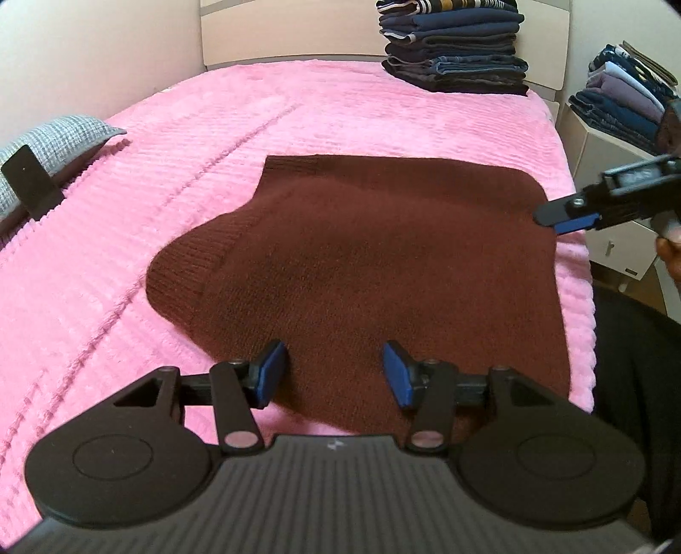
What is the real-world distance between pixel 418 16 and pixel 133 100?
1203mm

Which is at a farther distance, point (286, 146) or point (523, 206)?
point (286, 146)

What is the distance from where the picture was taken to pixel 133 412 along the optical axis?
0.062 meters

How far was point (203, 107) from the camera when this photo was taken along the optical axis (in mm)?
647

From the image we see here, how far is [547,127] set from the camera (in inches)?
19.43

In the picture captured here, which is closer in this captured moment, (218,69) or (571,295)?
(571,295)

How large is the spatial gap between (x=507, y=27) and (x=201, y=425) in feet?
3.120

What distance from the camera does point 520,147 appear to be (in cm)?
40.4

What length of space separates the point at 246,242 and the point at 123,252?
194mm

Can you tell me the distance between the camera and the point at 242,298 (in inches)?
6.37

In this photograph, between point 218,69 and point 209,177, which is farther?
point 218,69

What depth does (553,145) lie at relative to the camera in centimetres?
42.3

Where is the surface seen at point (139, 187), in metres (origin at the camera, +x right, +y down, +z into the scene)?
(-0.280, -0.121, 0.383)

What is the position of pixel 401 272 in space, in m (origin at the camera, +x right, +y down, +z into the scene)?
(0.038, 0.000, 0.181)

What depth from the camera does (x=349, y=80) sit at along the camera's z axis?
697mm

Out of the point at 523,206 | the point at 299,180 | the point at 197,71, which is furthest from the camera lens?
the point at 197,71

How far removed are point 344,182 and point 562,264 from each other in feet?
0.682

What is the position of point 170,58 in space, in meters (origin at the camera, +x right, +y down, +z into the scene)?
(-0.773, -1.002, 1.101)

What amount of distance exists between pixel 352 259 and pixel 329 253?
0.014 metres

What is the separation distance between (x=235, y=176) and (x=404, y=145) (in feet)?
0.728

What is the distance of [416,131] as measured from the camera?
1.435 ft

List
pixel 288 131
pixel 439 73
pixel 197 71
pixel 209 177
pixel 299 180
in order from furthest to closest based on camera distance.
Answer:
pixel 197 71
pixel 439 73
pixel 288 131
pixel 209 177
pixel 299 180

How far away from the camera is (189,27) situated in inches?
42.65
